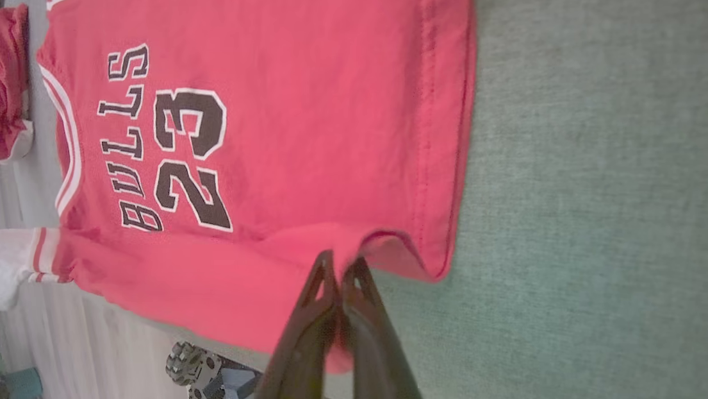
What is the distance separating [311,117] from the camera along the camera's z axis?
6.66 inches

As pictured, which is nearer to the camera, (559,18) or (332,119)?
(559,18)

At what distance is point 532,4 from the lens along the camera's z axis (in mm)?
130

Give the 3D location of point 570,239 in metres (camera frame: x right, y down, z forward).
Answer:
(0.087, 0.016, 0.130)

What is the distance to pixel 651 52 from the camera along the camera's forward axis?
0.115 m

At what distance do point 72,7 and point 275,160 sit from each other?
29.2 cm

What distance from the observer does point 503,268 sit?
0.465 feet

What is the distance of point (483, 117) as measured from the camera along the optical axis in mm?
141

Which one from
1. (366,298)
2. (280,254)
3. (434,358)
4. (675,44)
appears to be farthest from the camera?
(280,254)

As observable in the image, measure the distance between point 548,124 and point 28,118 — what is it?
0.570 metres

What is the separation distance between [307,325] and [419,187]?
0.312 ft

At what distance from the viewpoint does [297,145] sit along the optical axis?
0.174 m

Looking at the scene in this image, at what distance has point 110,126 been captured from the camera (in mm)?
260

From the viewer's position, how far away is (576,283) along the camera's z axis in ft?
0.426

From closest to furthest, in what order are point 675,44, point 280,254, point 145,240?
point 675,44, point 280,254, point 145,240

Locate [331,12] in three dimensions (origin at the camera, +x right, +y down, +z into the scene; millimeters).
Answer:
(-11, -89, 159)

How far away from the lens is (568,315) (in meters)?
0.132

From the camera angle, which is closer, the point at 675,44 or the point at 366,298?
the point at 366,298

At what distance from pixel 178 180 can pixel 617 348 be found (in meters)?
0.267

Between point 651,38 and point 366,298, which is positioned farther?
point 651,38

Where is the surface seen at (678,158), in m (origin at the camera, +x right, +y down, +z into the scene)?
(0.113, -0.014, 0.113)

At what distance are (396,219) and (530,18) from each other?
0.313ft

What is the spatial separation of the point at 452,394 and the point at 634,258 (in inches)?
4.16
